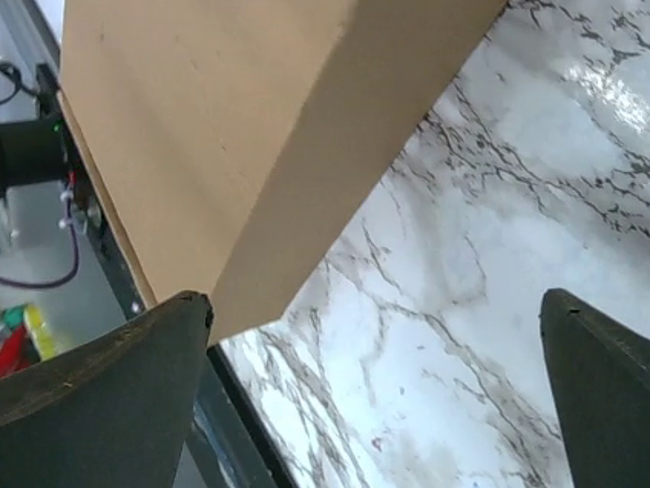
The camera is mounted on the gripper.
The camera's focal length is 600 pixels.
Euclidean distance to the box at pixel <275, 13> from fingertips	3.3 inches
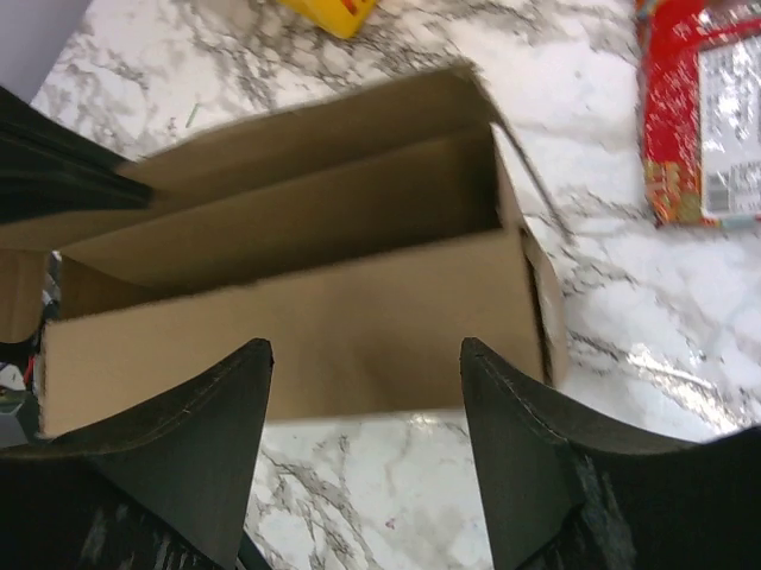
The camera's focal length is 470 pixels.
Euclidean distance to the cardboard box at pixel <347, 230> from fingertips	4.0 inches
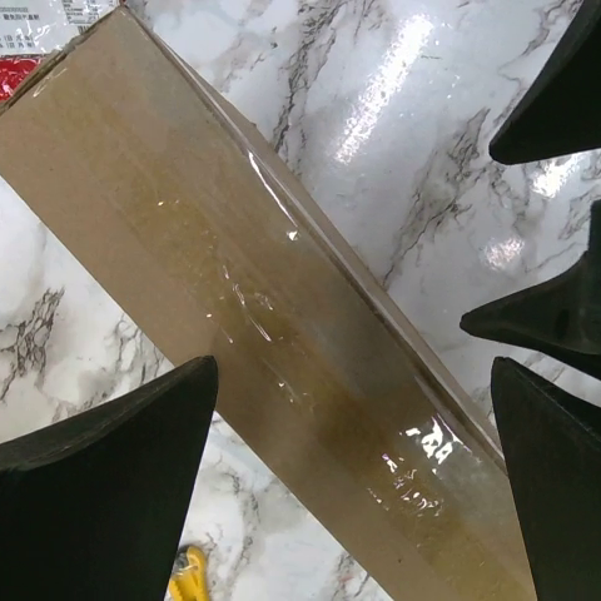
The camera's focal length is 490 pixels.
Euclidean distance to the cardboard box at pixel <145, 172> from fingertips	3.3 inches
